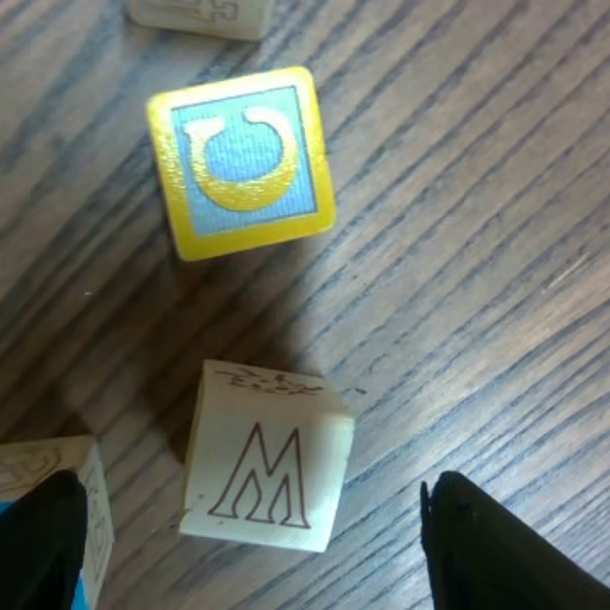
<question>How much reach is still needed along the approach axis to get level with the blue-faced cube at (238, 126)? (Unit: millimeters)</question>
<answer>Around 29 mm to go.</answer>
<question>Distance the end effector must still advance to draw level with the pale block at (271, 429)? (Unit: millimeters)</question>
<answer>About 14 mm, forward only.</answer>
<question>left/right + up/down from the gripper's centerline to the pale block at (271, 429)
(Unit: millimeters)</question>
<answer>It needs 5 mm right and 4 mm up.</answer>
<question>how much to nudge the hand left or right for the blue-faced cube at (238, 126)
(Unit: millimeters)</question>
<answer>1 mm left.</answer>
